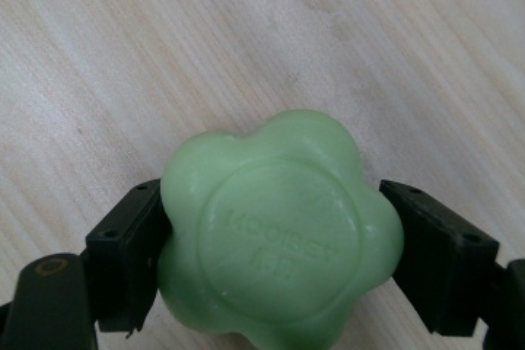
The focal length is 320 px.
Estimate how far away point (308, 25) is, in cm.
10.7
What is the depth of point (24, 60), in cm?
10.4
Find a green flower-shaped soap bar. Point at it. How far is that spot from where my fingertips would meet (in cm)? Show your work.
Where the fingertips would meet: pixel (266, 193), depth ≈ 11.2 cm
Green flower-shaped soap bar: pixel (283, 244), depth ≈ 6.5 cm
Ahead = object depth - fingertip depth = 6.5 - 11.2 = -4.7 cm
Right of the fingertips ≈ 0.0 cm
Down from the fingertips ≈ 0.8 cm
Total distance = √(ahead² + right² + down²) = √((-4.7)² + 0.0² + 0.8²) = 4.8 cm
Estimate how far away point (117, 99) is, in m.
0.11
